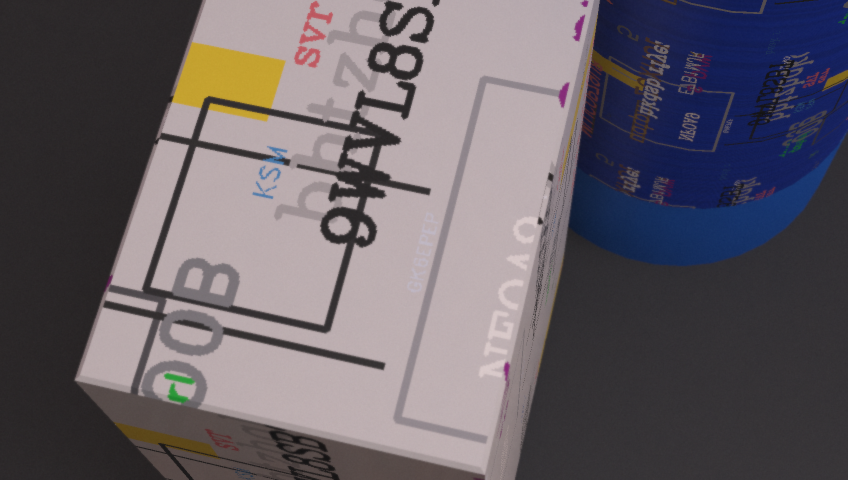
Operator: What's the distance between the spot at (187, 213) and the spot at (552, 263) in centimetres? Reply in plain English.
Robot: Around 10.5 cm.
Operator: What's the z-distance of the spot at (714, 205) from the camera in centimetres? Reply in plain English.
Robot: That's 35.8 cm.
Operator: distance the spot at (747, 111) and the spot at (714, 205)
Use centimetres. Reply in plain English.
Robot: About 5.1 cm.
Operator: Between the spot at (747, 111) and the spot at (187, 213), what's closest to the camera? Reply in plain English.
Robot: The closer one is the spot at (187, 213).
Operator: How do the spot at (699, 141) and the spot at (311, 159) compare, which is closer to the camera? Reply in plain English.
Robot: It looks like the spot at (311, 159) is nearer.
Operator: Estimate, in the real 3D scene, the distance from the spot at (699, 141) to the spot at (540, 274). Use centimetres. Reply in plain English.
Robot: My estimate is 7.8 cm.
Operator: Which is at less depth: the spot at (552, 263) or the spot at (540, 274)? Reply in plain English.
Robot: The spot at (540, 274) is in front.
